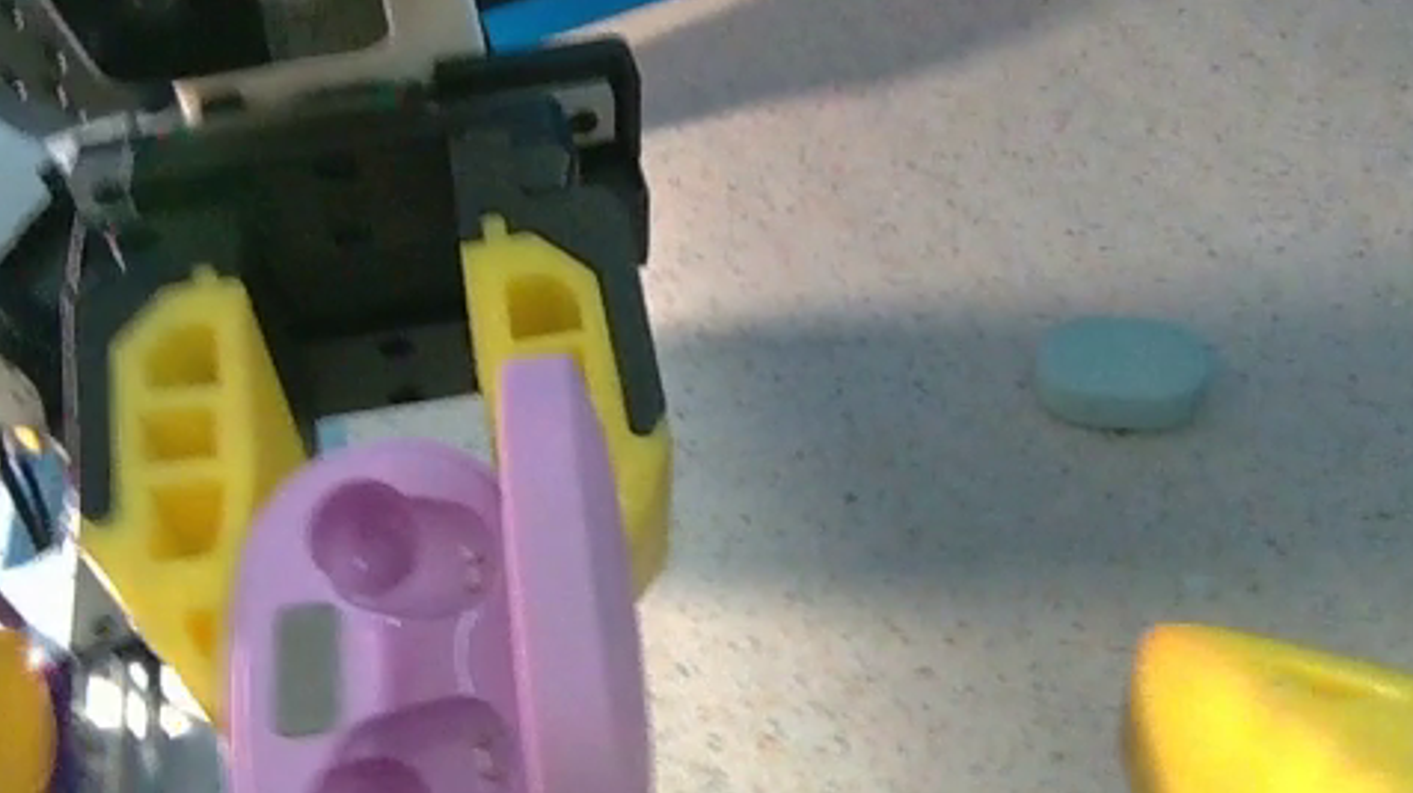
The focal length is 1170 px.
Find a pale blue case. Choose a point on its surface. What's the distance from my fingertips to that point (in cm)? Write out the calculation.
Where the fingertips would meet: at (582, 690), depth ≈ 9.3 cm
Pale blue case: at (1126, 375), depth ≈ 42.7 cm
Ahead = object depth - fingertip depth = 42.7 - 9.3 = 33.4 cm
Right of the fingertips ≈ 20.6 cm
Down from the fingertips ≈ 0.9 cm
Total distance = √(ahead² + right² + down²) = √(33.4² + 20.6² + 0.9²) = 39.3 cm
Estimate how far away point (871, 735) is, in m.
0.38
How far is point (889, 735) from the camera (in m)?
0.38
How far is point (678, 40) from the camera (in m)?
0.70
